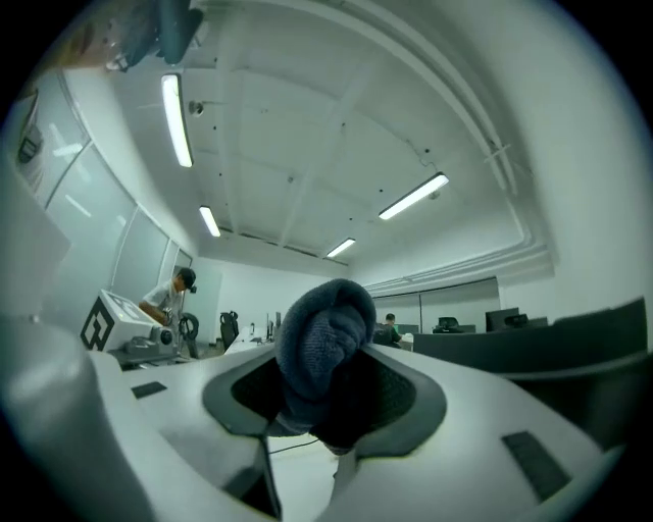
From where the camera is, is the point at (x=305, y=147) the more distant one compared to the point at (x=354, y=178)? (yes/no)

no

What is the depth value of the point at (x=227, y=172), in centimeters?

218

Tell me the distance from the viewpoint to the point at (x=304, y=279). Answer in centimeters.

486

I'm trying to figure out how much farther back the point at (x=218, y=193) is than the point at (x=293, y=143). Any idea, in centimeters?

100

